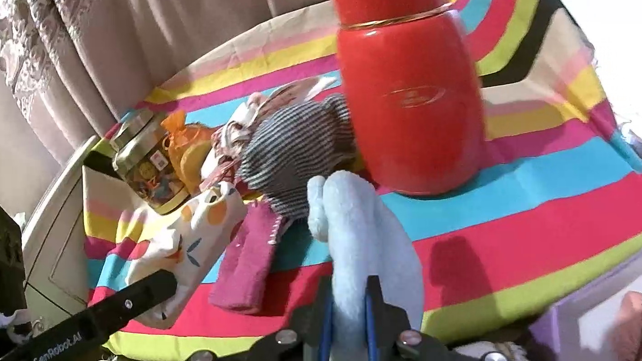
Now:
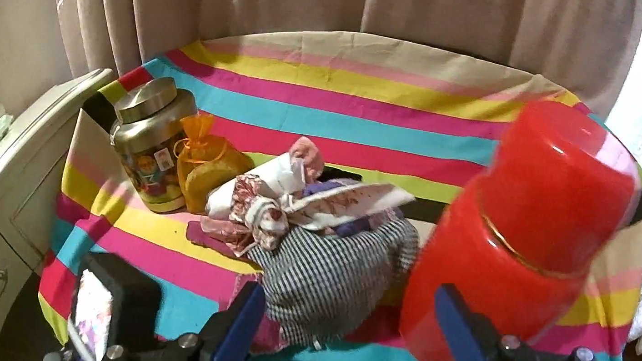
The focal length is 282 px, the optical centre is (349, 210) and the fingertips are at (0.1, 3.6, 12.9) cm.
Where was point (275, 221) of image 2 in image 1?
[239, 130]
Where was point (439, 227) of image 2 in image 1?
[339, 62]
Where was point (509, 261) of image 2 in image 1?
[387, 29]
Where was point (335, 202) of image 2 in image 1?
[278, 104]
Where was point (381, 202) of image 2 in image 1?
[312, 90]
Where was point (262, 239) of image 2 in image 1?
[236, 152]
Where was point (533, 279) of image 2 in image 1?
[412, 26]
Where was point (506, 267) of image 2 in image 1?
[388, 34]
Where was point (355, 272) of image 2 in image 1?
[297, 122]
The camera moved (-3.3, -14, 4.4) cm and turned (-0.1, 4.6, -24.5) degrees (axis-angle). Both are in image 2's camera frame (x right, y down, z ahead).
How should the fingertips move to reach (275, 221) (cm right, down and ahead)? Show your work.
Same point in image 1: (239, 130)
Lens distortion: too large to triangulate
Estimated depth ~ 22.1 cm
Right of the camera ~ -6.0 cm
Down from the camera ~ 0.9 cm
From the fingertips = (right, down, depth) - fingertips = (-6.0, 0.9, 22.1) - (0.1, 3.6, 12.9) = (-6.1, -2.7, 9.2) cm
Between the fingers? no
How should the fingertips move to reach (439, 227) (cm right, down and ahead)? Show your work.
Same point in image 1: (339, 62)
Lens distortion: too large to triangulate
Estimated depth ~ 18.6 cm
Right of the camera ~ 6.1 cm
Down from the camera ~ 1.1 cm
From the fingertips = (right, down, depth) - fingertips = (6.1, 1.1, 18.6) - (0.1, 3.6, 12.9) = (6.0, -2.5, 5.7) cm
Between the fingers? no
